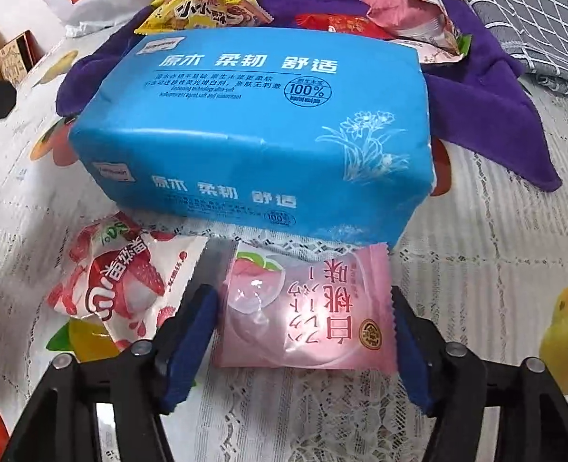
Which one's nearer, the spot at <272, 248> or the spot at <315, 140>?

spot at <315, 140>

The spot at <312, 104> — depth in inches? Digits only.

3.6

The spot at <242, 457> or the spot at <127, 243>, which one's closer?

spot at <242, 457>

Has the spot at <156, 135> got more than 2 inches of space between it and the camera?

Yep

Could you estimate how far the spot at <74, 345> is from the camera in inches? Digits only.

4.4

